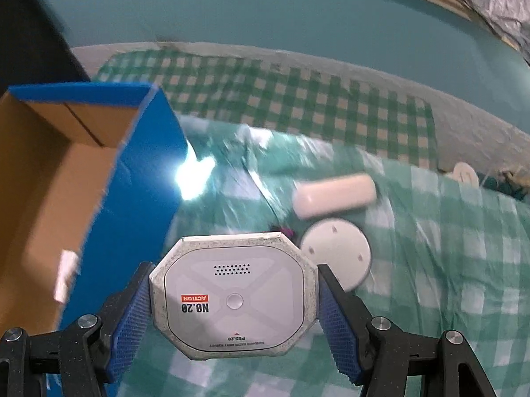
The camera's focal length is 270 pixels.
<question>Which direction should the round white disc be pushed, toward the camera or away from the camera, so it ends up the same distance from the lens as the white eight-sided gadget?</question>
<answer>Toward the camera</answer>
<question>If a robot sorting these two by position mixed up its rule and ordered them right-to-left instead of left-to-right, which comes first, the white eight-sided gadget or the round white disc?</question>
<answer>The round white disc</answer>
<question>If the image were flipped only top to bottom, which side of the white eight-sided gadget would the round white disc be on, right or left?</question>
<answer>Right</answer>
<question>If you set aside whichever of the white eight-sided gadget and the round white disc is farther from the camera, is the round white disc what remains?</question>
<answer>No</answer>
